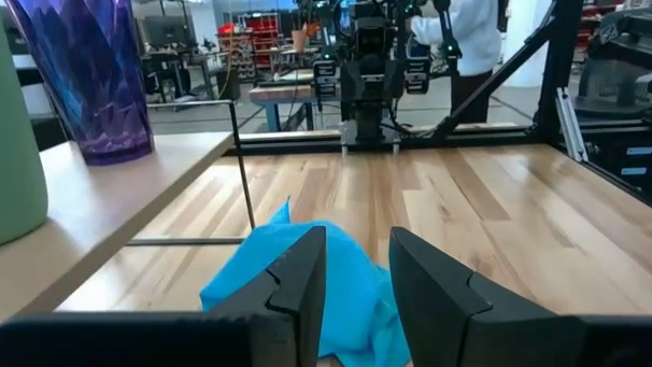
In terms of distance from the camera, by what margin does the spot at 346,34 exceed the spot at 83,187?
The extra depth of the spot at 346,34 over the spot at 83,187 is 320 mm.

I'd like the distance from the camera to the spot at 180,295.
From where the picture was taken, the spot at 180,295 is about 367 mm away.

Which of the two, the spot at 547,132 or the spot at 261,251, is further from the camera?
Seen from the camera, of the spot at 547,132 and the spot at 261,251 the further one is the spot at 547,132.

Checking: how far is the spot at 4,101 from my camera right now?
The distance from the camera to the spot at 4,101 comes out to 182 mm.

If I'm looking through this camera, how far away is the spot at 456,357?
Relative to the camera, the spot at 456,357 sits at a depth of 63 mm.

